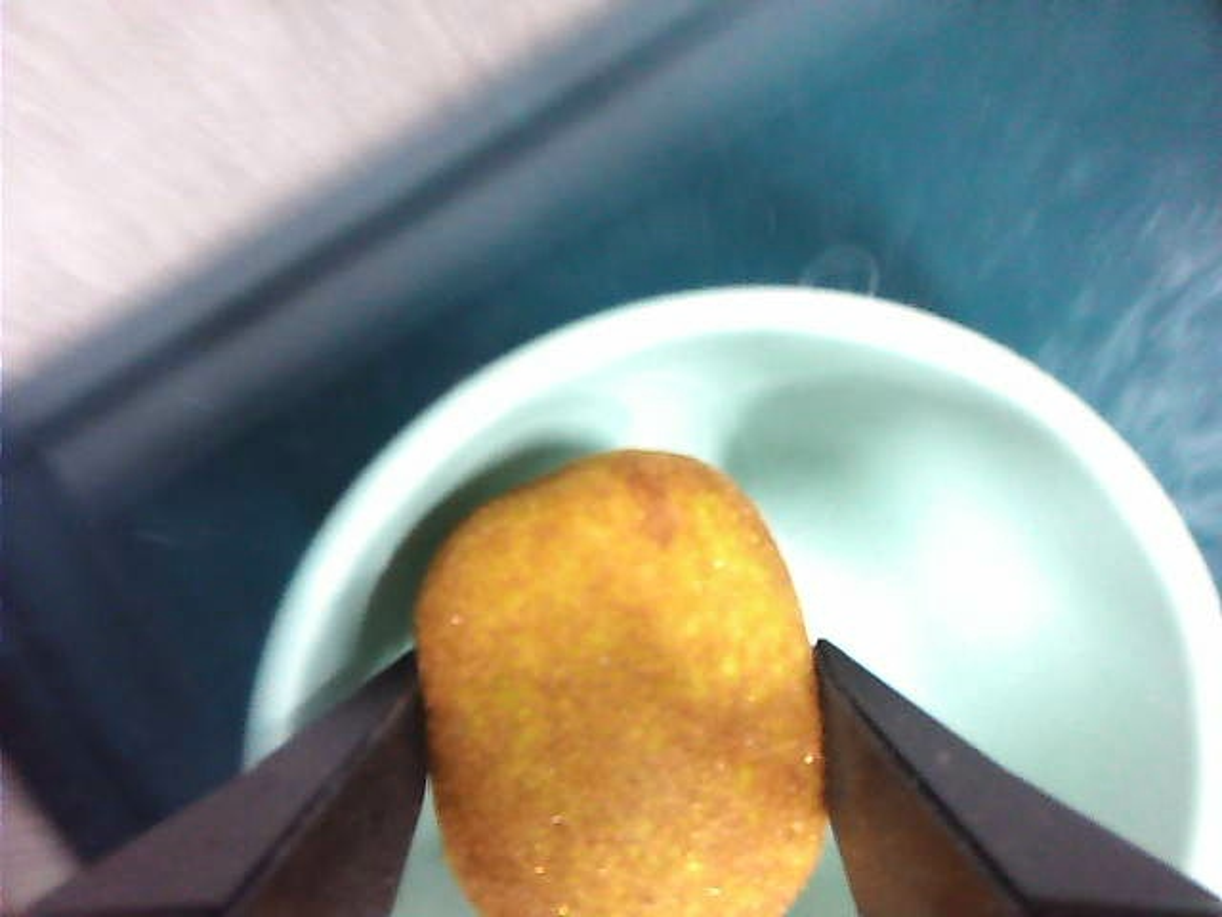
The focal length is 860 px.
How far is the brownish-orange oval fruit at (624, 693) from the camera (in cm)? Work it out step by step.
True size ~ 4.8 cm
Edge pixels: (427, 718), (814, 669)
Size in the image = sqrt((814 - 427)**2 + (718 - 669)**2) = 390 px
Depth = focal length * true size / size in the image = 860 * 4.8 / 390 = 10.6 cm
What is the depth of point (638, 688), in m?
0.099
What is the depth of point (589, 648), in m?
0.100
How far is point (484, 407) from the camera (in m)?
0.106
